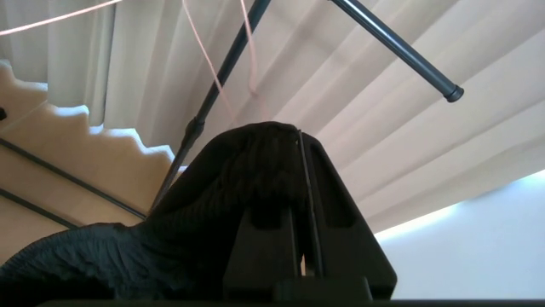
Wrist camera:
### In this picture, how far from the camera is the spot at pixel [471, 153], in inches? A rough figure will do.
I'd estimate 35 in.

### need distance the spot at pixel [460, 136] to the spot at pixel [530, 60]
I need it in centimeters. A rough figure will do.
26 cm

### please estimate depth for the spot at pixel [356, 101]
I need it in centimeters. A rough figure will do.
I'd say 89 cm.

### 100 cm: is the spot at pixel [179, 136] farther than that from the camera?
yes

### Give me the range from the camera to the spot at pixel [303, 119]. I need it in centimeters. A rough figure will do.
Close to 102 cm.

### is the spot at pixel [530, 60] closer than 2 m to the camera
yes

